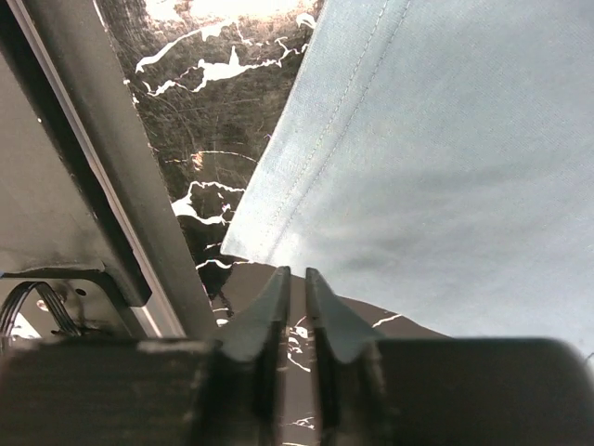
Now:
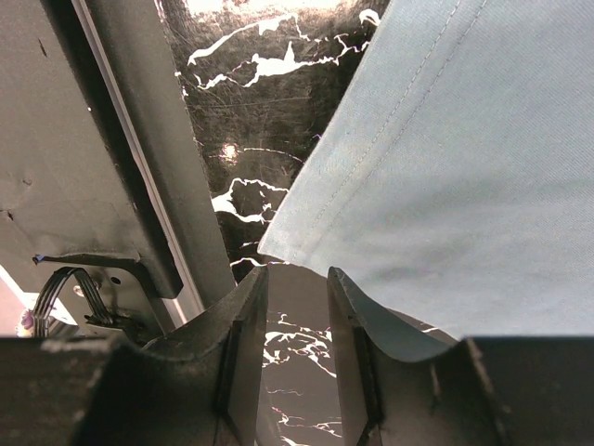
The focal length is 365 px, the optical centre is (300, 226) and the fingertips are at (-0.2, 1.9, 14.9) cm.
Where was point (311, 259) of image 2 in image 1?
[273, 257]
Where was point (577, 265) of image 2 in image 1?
[520, 244]
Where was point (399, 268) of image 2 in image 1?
[358, 260]
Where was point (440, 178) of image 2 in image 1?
[386, 170]
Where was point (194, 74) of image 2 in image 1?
[143, 82]
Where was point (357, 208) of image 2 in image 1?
[312, 204]
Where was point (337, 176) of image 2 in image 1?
[290, 173]
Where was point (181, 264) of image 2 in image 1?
[148, 271]
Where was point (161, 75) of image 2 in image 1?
[112, 83]
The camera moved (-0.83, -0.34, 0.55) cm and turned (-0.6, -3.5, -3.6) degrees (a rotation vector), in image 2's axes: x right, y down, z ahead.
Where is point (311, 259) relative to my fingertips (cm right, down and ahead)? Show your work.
Same point in image 1: (273, 257)
Lens distortion: small
Corrected for the turn = (273, 257) rotated by (0.6, 3.5, 3.6) degrees = (294, 252)
Parallax in x = 294 - 311 = -17 px
Pixels from centre = 294 - 300 = -6 px
Depth = (focal length × move right - pixels from centre × move ahead) / parallax = (365 × (-0.83) - (-6) × 0.55) / (-17) = (-302.95 - (-3.3)) / (-17) = -299.65 / (-17) = 17.6 cm
Right of the camera = (x - centre x) × depth / focal length = (311 - 300) × 17.6 / 365 = 0.5 cm
Down from the camera = (y - centre y) × depth / focal length = (259 - 226) × 17.6 / 365 = 1.6 cm
Offset = (right, down, depth) - fingertips = (0.5, 1.6, 17.6) - (-0.2, 1.9, 14.9) = (0.7, -0.3, 2.7) cm
Would the fingertips close on that exact spot? no
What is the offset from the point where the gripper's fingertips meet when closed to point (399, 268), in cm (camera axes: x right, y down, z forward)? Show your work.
Same point in image 1: (358, 260)
Lens distortion: small
Corrected for the turn = (358, 260) rotated by (0.6, 3.5, 3.6) degrees = (379, 261)
Parallax in x = 379 - 399 = -20 px
Pixels from centre = 379 - 300 = 79 px
Depth = (focal length × move right - pixels from centre × move ahead) / parallax = (365 × (-0.83) - 79 × 0.55) / (-20) = (-302.95 - 43.45) / (-20) = -346.4 / (-20) = 17.3 cm
Right of the camera = (x - centre x) × depth / focal length = (399 - 300) × 17.3 / 365 = 4.7 cm
Down from the camera = (y - centre y) × depth / focal length = (268 - 226) × 17.3 / 365 = 2.0 cm
Offset = (right, down, depth) - fingertips = (4.7, 2.0, 17.3) - (-0.2, 1.9, 14.9) = (4.9, 0.1, 2.4) cm
Would the fingertips close on that exact spot? no
